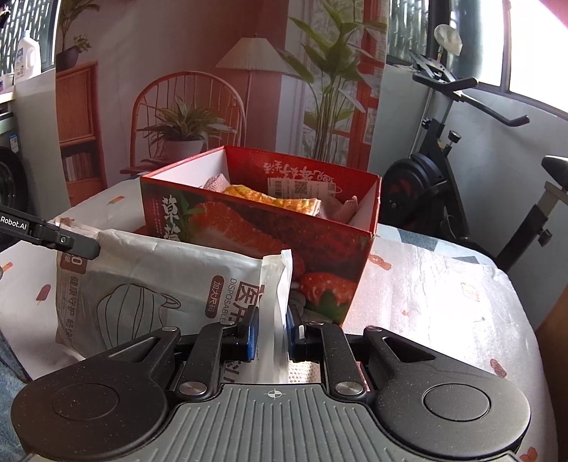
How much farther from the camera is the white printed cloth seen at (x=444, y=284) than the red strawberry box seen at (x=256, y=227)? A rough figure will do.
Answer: around 0.10 metres
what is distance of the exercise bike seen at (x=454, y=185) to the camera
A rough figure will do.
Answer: around 0.83 metres
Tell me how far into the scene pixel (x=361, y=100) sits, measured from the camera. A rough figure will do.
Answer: around 0.85 metres
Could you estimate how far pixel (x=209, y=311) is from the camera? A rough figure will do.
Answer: around 0.17 metres
